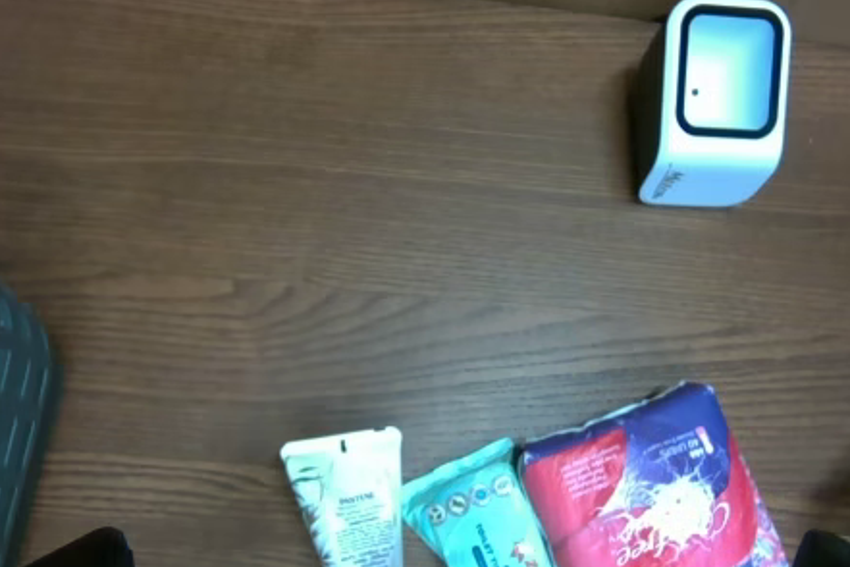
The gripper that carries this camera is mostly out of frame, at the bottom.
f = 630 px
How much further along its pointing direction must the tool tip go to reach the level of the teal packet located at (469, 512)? roughly 0.229 m
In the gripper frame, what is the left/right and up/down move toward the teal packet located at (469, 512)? right: 0.011 m / down: 0.189 m
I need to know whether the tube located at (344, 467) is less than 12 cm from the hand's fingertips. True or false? false
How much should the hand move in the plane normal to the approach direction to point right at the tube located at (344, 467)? left: 0.064 m / down: 0.159 m
